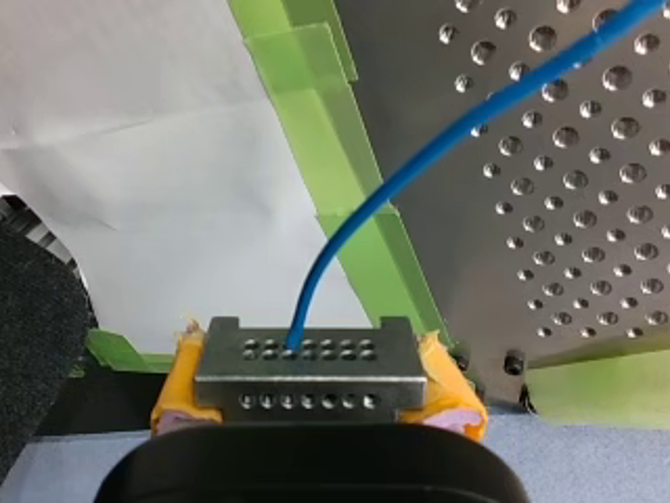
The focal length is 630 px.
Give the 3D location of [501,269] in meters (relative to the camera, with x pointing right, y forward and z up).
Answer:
(0.078, 0.303, -0.009)

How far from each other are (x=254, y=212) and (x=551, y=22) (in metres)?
0.174

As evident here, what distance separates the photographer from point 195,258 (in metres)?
0.391

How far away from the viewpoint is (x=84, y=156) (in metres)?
0.373

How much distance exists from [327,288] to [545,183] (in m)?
0.140

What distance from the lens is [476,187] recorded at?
273mm

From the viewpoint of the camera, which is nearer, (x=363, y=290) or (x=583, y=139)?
(x=583, y=139)

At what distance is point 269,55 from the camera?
26.2cm

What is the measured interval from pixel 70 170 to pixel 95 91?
0.085m

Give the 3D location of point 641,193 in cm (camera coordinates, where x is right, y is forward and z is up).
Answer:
(11.7, 25.0, 2.2)

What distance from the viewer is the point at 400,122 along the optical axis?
0.864 feet

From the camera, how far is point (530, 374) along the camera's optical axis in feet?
1.135

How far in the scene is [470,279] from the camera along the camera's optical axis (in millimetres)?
314

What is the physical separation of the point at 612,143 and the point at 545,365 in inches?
5.59

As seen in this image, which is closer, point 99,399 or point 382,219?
point 382,219

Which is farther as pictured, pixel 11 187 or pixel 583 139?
pixel 11 187

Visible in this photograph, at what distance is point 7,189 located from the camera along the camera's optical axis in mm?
448
